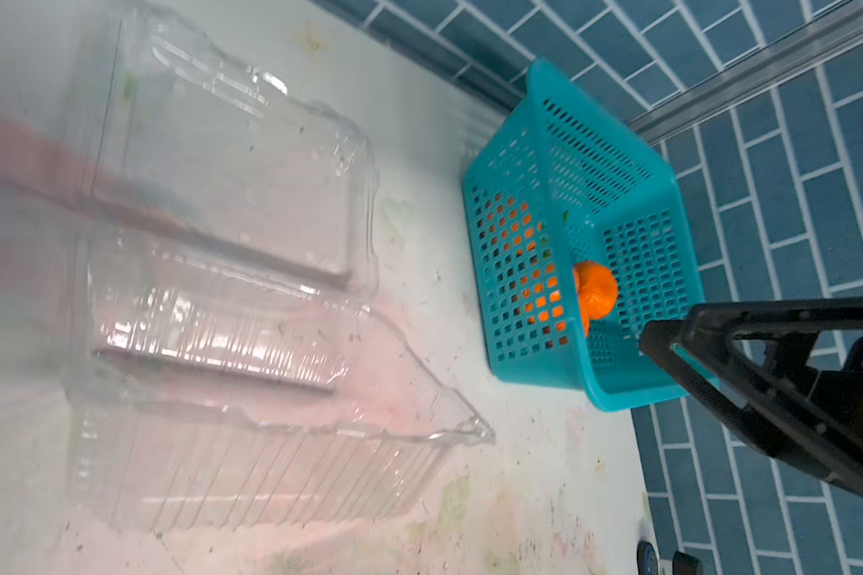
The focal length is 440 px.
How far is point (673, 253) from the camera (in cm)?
56.7
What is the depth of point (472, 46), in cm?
45.7
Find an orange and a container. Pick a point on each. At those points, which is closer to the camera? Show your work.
Orange: at (594, 279), depth ≈ 50.5 cm
Container: at (258, 403), depth ≈ 25.9 cm
Comparison: 25.9 < 50.5
Closer to the camera: container
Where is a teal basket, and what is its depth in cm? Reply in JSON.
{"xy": [554, 193], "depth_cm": 33.4}
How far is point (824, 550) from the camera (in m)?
0.516
